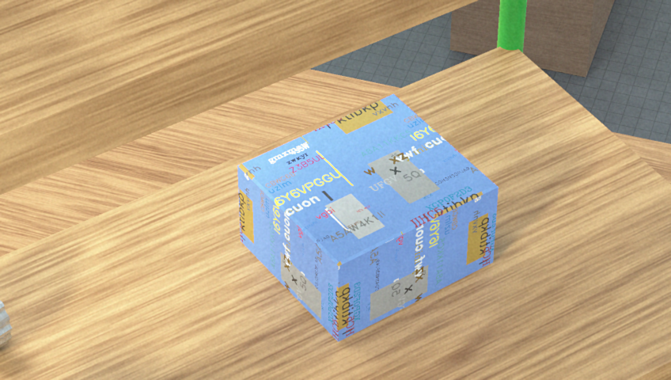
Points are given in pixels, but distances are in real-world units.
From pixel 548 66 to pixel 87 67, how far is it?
214.9cm

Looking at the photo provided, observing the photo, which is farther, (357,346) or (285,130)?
(285,130)

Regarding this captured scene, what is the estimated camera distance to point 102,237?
0.739 meters

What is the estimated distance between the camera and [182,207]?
0.750 m

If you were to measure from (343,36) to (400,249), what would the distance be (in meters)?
0.186

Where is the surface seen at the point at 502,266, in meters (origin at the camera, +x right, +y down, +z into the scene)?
(0.057, 0.026, 0.729)

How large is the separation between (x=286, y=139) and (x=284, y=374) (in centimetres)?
11.5

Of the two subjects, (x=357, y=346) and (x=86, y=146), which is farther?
(x=357, y=346)

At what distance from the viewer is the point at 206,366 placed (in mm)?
695

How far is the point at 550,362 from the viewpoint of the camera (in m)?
0.696

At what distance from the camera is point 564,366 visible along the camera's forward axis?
0.695 m

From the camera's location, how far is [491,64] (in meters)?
0.809

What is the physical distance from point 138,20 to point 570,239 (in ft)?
0.898

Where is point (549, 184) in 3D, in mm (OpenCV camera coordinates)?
(76, -2, 759)

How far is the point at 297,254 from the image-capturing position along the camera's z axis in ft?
2.301

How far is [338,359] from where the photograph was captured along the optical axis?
27.44 inches
